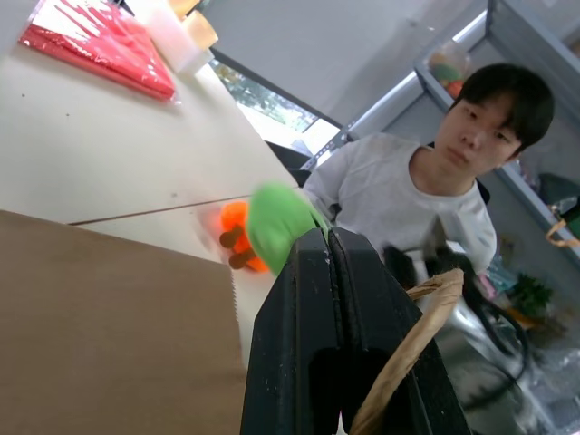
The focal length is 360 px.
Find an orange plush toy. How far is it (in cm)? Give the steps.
Position in the image: (234, 213)
Endpoints: (227, 204), (248, 267)
Size in the image = √((248 - 227)² + (267 - 204)²) = 66 px
Actual size ≈ 7.8 cm
Distance from the camera = focal length · actual size / size in the image = 360 · 7.8 / 66 = 42.5 cm
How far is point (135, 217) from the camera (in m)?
0.34
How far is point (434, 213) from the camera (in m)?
0.84
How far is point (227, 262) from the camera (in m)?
0.40
